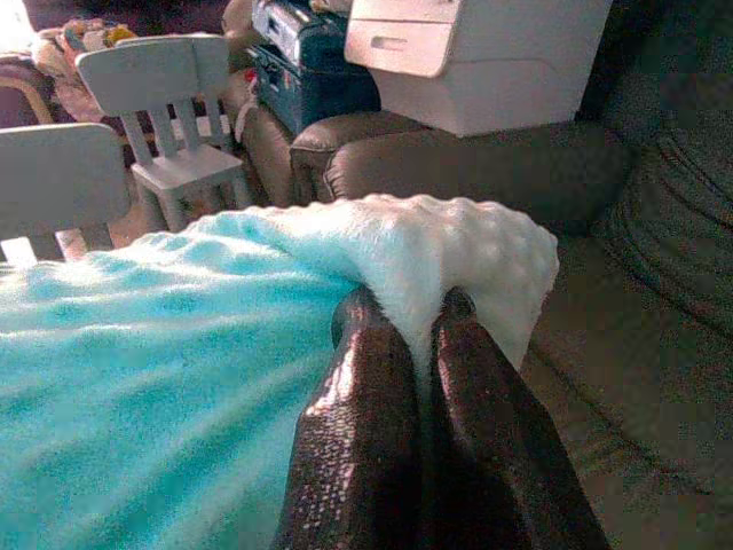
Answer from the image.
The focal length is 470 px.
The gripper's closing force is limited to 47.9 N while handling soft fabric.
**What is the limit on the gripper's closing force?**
47.9 N

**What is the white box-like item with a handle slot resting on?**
It is resting on the brown leather-looking sofa.

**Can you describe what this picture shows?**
Two dark gripper fingers hold a fluffy, bumpy turquoise and white blanket in front of a brown sofa, with pale chairs and stacked containers behind.

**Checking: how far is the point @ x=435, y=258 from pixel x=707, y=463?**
0.558 meters

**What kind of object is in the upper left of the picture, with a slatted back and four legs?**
It is a light-colored chair.

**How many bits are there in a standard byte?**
Eight bits

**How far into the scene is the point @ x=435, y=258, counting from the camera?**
0.094 meters

